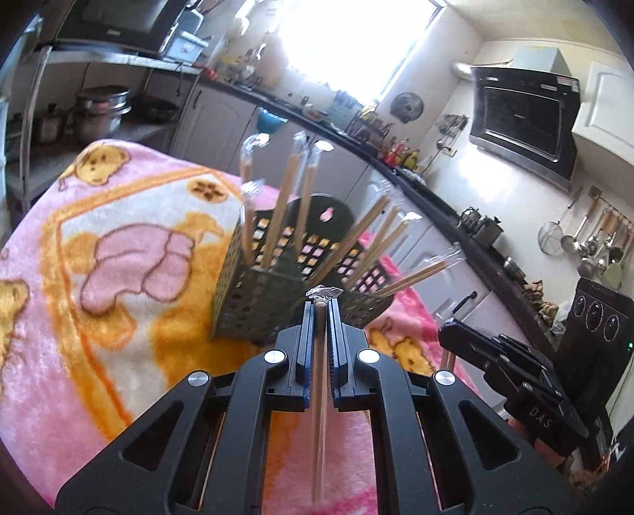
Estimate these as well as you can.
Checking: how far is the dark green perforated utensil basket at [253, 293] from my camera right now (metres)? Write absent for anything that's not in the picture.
0.21
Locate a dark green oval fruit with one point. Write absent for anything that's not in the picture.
absent
